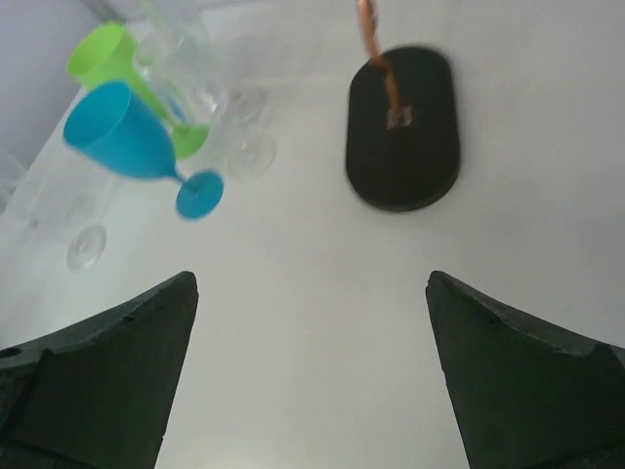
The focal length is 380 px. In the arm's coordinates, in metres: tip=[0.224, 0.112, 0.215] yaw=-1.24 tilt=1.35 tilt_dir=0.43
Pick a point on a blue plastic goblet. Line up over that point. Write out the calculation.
Blue plastic goblet: pixel (133, 134)
Where the gripper would land: (405, 351)
Offset right in the image ≈ -0.213 m
Offset up in the image ≈ 0.190 m
Image right, in the arm's axes = (cos(yaw), sin(yaw)) = (cos(-1.24), sin(-1.24)) = (0.325, -0.946)
Image up, in the arm's axes = (-sin(yaw), cos(yaw)) = (0.946, 0.325)
Move = offset right × image right + offset up × image up = -0.213 × (0.325, -0.946) + 0.190 × (0.946, 0.325) = (0.111, 0.263) m
Target = tip + move = (0.224, 0.112) + (0.111, 0.263) = (0.335, 0.375) m
Distance to move = √(0.111² + 0.263²) = 0.285 m
Lined up before moving (within 0.02 m)? 0.285 ≥ 0.02, so no
